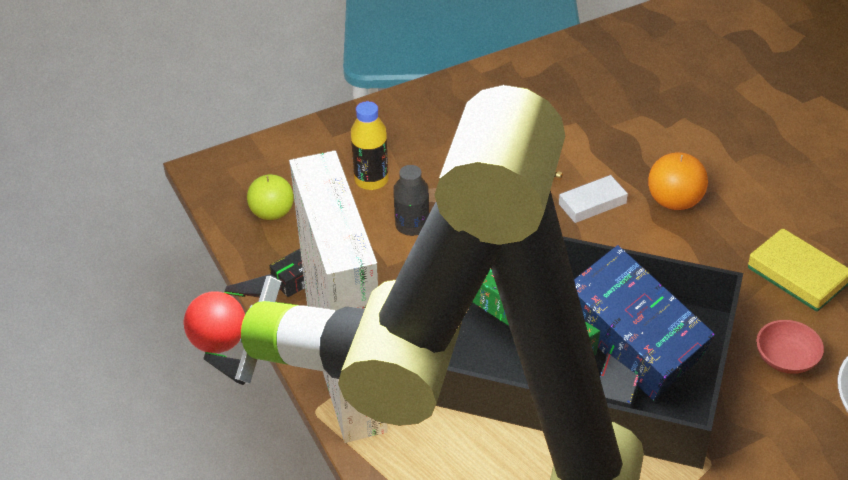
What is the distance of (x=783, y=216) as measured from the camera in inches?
74.85

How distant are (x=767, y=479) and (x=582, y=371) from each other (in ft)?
1.446

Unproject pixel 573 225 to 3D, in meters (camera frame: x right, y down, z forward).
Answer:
(0.210, -0.020, 1.897)

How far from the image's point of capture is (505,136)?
1.096 m

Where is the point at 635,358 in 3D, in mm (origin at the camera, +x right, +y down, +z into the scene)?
(255, 143, 1628)

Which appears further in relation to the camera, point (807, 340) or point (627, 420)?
point (807, 340)

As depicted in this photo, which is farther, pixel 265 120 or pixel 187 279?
pixel 265 120

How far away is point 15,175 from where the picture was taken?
9.641 ft

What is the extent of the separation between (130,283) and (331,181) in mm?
1281

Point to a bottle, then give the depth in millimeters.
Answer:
(369, 148), 1901 millimeters

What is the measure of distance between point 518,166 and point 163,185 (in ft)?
6.352

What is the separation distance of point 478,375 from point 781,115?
74.1 centimetres

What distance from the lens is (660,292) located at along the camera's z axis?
5.447 ft

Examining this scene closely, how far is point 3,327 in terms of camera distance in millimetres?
2628

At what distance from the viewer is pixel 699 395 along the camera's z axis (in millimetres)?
1675

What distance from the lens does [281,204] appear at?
6.174 feet

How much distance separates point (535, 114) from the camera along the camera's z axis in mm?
1124

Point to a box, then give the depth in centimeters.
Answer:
(593, 198), 190.6 centimeters
